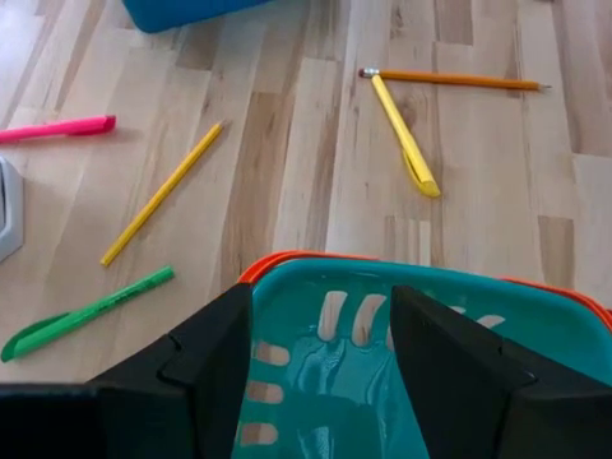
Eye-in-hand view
Prompt: Next, the distance between the spot at pixel column 26, row 318 and the spot at pixel column 443, row 284.
Options: 53.5 cm | 31.6 cm
Response: 31.6 cm

Prompt: In this picture, how far from the camera is the spot at pixel column 84, row 330?
Options: 19.2 cm | 31.9 cm
Response: 31.9 cm

Prompt: So how far is the spot at pixel column 236, row 119 from the spot at pixel column 4, row 29?
Options: 27.5 cm | 39.2 cm
Response: 27.5 cm

